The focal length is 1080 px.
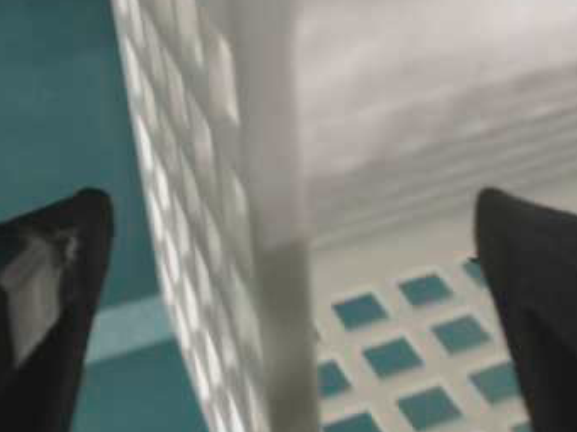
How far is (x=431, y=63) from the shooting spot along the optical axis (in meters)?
0.236

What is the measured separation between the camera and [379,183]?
24.6 cm

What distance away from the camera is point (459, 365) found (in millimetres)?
219

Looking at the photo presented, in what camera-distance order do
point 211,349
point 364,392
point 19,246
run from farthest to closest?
point 364,392, point 211,349, point 19,246

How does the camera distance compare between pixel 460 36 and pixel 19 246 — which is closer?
pixel 19 246

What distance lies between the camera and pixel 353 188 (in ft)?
0.801

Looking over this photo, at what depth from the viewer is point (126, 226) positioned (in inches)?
9.03

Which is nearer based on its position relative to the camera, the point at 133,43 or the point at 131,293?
the point at 133,43

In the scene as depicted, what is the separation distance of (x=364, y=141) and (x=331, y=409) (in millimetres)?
61

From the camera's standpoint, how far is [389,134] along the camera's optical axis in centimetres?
24.1

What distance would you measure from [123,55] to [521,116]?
98mm

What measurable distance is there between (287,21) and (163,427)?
190 millimetres

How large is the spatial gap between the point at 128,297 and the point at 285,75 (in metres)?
0.159

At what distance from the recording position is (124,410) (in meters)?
0.253

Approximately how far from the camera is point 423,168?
0.248 meters

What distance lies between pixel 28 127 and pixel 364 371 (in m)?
0.082

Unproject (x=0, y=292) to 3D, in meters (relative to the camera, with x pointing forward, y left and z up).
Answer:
(0.115, 0.030, -0.008)

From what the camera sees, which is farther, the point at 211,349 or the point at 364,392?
the point at 364,392

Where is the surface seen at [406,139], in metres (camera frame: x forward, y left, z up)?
(0.243, -0.027, 0.017)

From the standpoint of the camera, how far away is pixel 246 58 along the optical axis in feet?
0.279

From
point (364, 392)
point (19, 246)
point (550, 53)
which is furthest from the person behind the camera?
point (550, 53)

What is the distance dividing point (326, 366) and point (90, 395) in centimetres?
6.0

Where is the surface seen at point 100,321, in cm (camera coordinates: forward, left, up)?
(23.9, 4.1, -2.3)
